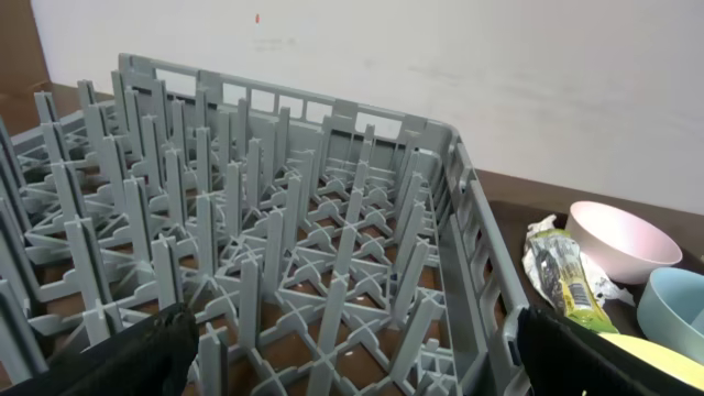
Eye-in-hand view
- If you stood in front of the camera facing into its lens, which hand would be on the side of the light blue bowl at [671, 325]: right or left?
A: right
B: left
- B
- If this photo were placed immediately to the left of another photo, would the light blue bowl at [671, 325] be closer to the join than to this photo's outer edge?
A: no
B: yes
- B
